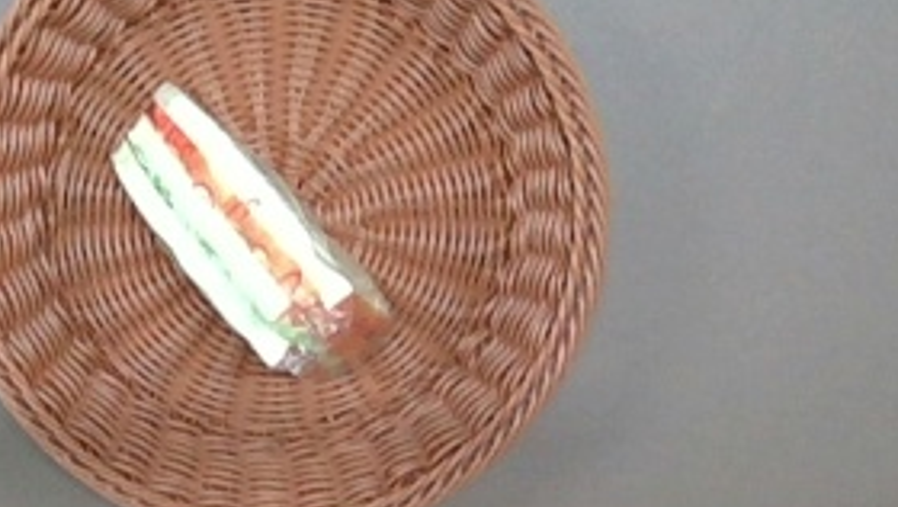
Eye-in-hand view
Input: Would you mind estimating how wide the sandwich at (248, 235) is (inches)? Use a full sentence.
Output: A gripper closing on the sandwich at (248, 235) needs an opening of about 2.1 inches.
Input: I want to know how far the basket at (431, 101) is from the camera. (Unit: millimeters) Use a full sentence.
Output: The estimated depth of the basket at (431, 101) from the camera is 578 millimeters.
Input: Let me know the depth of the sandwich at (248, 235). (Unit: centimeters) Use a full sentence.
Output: The camera is separated from the sandwich at (248, 235) by 50.6 centimeters.
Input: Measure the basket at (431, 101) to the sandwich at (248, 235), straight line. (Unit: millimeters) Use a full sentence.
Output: The real-world distance between the basket at (431, 101) and the sandwich at (248, 235) is approximately 130 millimeters.
